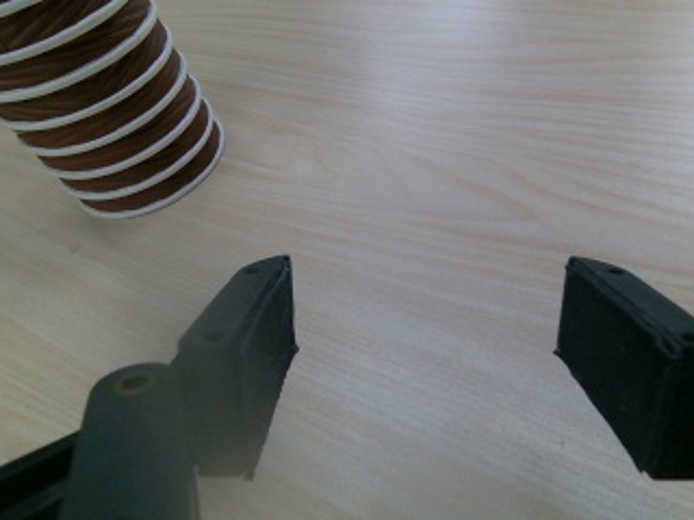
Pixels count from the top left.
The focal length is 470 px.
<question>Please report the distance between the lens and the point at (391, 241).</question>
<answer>Somewhere near 0.203 m.</answer>
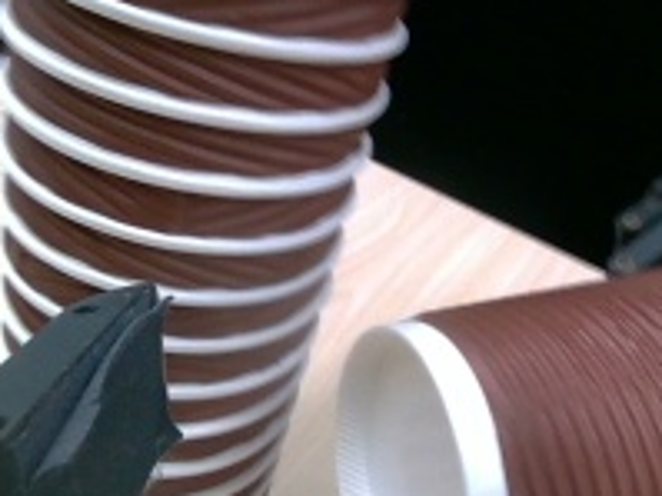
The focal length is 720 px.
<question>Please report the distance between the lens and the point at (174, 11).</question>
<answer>Somewhere near 0.134 m.</answer>
